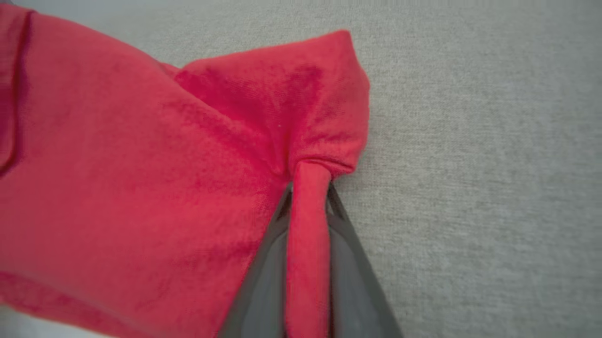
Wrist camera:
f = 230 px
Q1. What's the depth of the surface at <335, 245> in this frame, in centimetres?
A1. 6.9

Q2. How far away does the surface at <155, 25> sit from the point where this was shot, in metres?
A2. 0.253

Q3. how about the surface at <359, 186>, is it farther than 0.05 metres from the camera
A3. yes

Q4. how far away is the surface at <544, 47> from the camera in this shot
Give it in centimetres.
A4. 14.2

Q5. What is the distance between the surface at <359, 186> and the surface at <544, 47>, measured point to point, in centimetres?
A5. 16.2

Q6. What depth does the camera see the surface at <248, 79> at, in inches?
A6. 3.6

